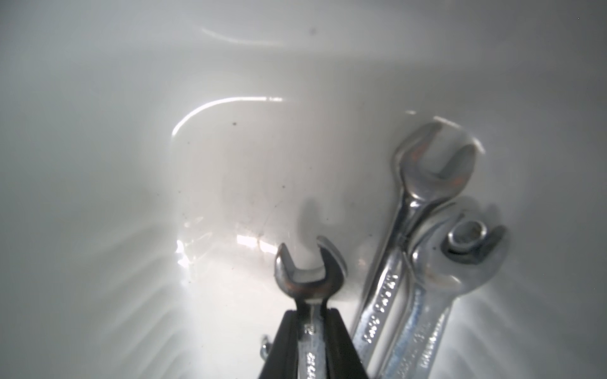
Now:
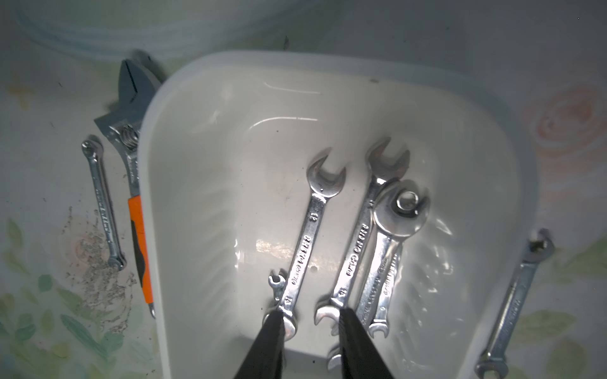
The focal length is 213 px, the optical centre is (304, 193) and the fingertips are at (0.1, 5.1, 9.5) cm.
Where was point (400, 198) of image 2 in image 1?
[454, 230]
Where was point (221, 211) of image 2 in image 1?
[148, 263]
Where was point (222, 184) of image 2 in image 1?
[147, 220]
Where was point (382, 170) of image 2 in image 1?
[423, 184]
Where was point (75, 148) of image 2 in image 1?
out of view
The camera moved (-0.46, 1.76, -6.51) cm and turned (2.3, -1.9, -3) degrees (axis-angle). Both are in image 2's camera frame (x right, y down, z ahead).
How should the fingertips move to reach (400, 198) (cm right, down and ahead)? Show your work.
Match in image 1: (454, 230)
Lens distortion: small
With the camera's turn undone = (454, 230) rotated by (-2.3, 1.9, 3) degrees = (464, 248)
Shift in x = 464 - 400 = 64 px
Pixels from centre = 464 - 304 = 160 px
Depth = (focal length * move right - pixels from centre * move ahead) / shift = (213 * (-0.46) - 160 * (-6.51)) / 64 = (-97.98 - (-1041.6)) / 64 = 943.62 / 64 = 14.7 cm
Right of the camera = (x - centre x) * depth / focal length = (400 - 304) * 14.7 / 213 = 6.6 cm
Down from the camera = (y - centre y) * depth / focal length = (198 - 193) * 14.7 / 213 = 0.3 cm
Offset = (right, down, depth) - fingertips = (6.6, 0.3, 14.7) - (0.1, 5.1, 9.5) = (6.5, -4.8, 5.2) cm
Between the fingers? no
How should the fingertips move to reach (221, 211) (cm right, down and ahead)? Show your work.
Match in image 1: (148, 263)
Lens distortion: small
With the camera's turn undone = (148, 263) rotated by (-2.3, 1.9, 3) degrees = (153, 263)
Shift in x = 153 - 221 = -68 px
Pixels from centre = 153 - 304 = -151 px
Depth = (focal length * move right - pixels from centre * move ahead) / shift = (213 * (-0.46) - (-151) * (-6.51)) / (-68) = (-97.98 - 983.01) / (-68) = -1080.99 / (-68) = 15.9 cm
Right of the camera = (x - centre x) * depth / focal length = (221 - 304) * 15.9 / 213 = -6.2 cm
Down from the camera = (y - centre y) * depth / focal length = (211 - 193) * 15.9 / 213 = 1.3 cm
Offset = (right, down, depth) - fingertips = (-6.2, 1.3, 15.9) - (0.1, 5.1, 9.5) = (-6.3, -3.8, 6.4) cm
Between the fingers? no
